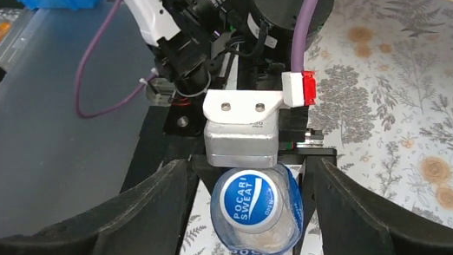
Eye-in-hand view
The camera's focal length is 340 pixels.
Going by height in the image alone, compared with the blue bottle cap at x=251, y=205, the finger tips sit higher.
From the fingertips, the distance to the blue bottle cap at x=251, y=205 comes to 2.2 cm.
